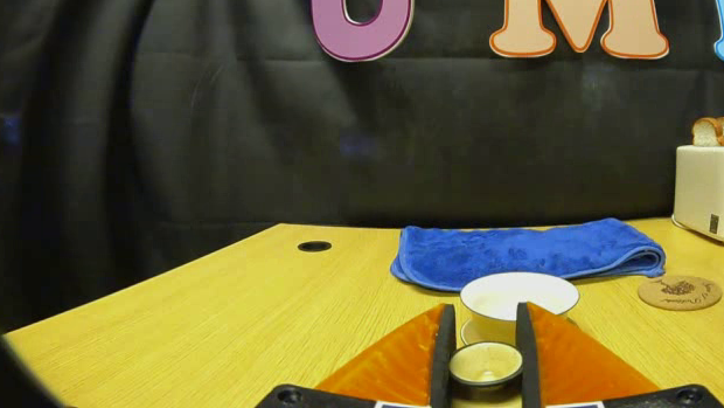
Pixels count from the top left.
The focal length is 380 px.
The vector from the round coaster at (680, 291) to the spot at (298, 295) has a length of 40 centimeters.
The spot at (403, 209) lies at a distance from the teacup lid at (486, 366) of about 60 centimeters.
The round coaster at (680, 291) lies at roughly 27 centimeters from the camera.
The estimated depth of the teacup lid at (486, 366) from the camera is 11 centimeters.
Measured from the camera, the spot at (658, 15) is 44 centimeters away.
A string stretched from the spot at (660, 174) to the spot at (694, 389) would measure 67 centimeters.
